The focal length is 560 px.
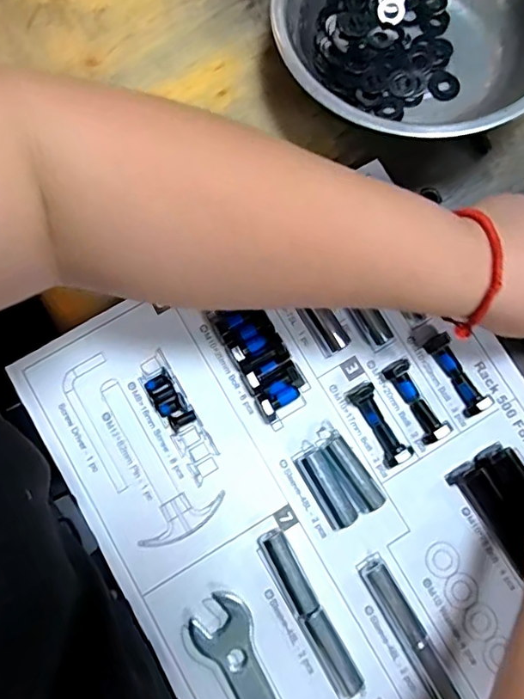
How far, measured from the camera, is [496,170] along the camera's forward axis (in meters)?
0.377

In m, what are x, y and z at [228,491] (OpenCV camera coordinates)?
(-0.020, 0.087, 0.353)

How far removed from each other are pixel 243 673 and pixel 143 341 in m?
0.203

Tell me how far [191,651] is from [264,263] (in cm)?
23.5

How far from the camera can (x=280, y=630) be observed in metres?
0.346

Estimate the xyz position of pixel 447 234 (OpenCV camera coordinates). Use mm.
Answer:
(90, -56, 264)

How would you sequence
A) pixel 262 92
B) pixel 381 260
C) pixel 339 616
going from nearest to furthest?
pixel 381 260, pixel 339 616, pixel 262 92

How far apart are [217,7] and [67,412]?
0.304m

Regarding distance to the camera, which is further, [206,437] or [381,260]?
[206,437]

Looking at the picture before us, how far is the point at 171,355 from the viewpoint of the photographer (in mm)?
361

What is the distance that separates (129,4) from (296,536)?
38.4 cm

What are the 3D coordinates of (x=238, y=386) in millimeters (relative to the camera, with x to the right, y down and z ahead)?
(-15, 23, 359)

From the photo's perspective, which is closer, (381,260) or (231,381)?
(381,260)

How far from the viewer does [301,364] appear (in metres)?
0.359

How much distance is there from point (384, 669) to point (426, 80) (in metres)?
0.378

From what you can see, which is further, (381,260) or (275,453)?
(275,453)

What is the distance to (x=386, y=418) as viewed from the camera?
35.0 cm

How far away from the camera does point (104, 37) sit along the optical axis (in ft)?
1.270

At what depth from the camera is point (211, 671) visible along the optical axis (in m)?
0.340

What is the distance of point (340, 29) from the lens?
15.08 inches

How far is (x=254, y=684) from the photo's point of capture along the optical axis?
33.7cm

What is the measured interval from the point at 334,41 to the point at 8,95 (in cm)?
26.7

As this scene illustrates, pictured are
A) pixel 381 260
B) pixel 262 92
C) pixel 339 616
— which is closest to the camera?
pixel 381 260
